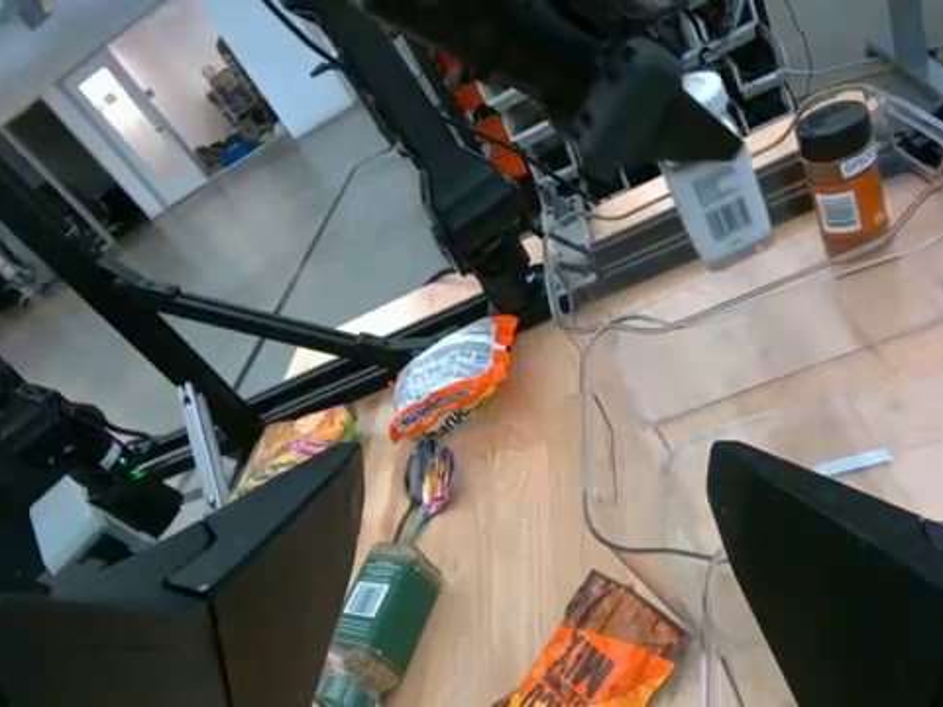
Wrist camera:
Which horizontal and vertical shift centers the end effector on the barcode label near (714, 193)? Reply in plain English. The gripper is lined up with the barcode label near (714, 193) once it moves 12.3 centimeters right and 1.7 centimeters up.
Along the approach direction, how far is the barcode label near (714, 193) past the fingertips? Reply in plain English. Only counting the approach direction, the barcode label near (714, 193) is forward of the fingertip plane by 26.4 centimeters.
